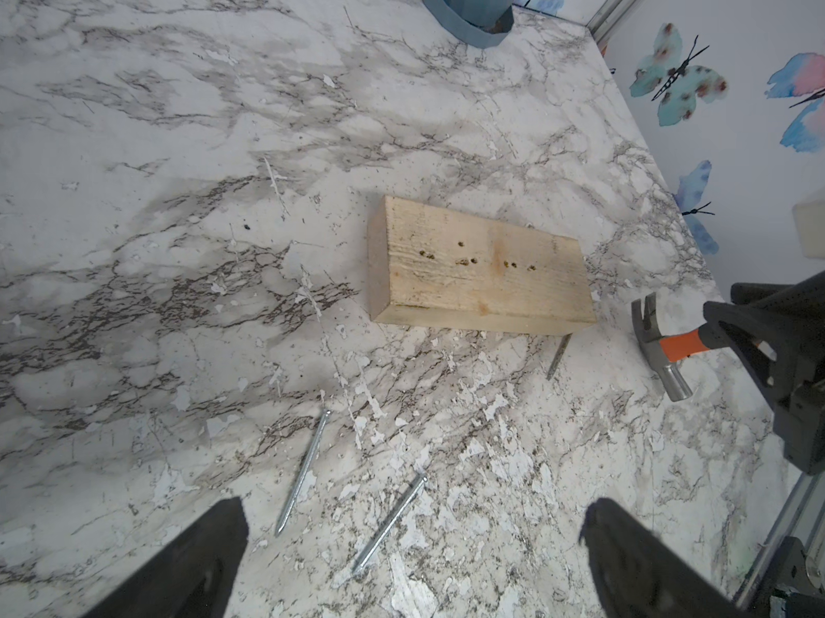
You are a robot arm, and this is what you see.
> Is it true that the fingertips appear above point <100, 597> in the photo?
Yes.
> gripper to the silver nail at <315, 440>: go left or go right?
Left.
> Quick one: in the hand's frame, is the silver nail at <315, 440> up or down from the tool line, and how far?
2.9 inches down.
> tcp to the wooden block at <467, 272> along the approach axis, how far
About 7.2 inches.
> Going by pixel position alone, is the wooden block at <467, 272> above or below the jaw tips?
Above.
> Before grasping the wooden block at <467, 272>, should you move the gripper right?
Yes.
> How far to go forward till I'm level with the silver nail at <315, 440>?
About 3.9 inches.
